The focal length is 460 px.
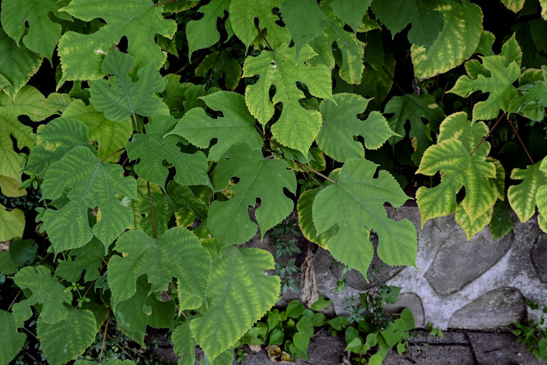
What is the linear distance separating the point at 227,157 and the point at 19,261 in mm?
1166

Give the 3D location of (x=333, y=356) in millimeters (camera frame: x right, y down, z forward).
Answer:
(323, 938, 2532)

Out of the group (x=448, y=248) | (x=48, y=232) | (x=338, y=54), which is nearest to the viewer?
(x=48, y=232)

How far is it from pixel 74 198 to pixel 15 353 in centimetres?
99

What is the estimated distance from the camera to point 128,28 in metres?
1.48

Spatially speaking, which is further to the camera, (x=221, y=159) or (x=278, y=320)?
(x=278, y=320)

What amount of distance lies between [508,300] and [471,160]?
4.16 ft

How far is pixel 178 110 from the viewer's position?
172 cm

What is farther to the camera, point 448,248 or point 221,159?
point 448,248

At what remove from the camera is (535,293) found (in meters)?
2.55

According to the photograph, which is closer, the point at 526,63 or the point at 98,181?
the point at 98,181

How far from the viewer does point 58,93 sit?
174 centimetres

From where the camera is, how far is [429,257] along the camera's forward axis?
2.40 m

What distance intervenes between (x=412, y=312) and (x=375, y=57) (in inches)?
60.1

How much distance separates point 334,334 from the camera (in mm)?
2624

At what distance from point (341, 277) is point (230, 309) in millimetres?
978

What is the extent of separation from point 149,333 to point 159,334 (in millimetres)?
52

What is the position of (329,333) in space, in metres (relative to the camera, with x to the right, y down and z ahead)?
(0.32, 0.85, 2.63)

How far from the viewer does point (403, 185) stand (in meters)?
2.13

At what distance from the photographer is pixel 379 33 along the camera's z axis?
179 centimetres

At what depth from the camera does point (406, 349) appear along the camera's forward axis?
2.58 meters

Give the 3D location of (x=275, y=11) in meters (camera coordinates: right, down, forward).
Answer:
(0.01, -0.61, 1.62)

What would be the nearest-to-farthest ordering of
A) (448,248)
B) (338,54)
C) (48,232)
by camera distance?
1. (48,232)
2. (338,54)
3. (448,248)
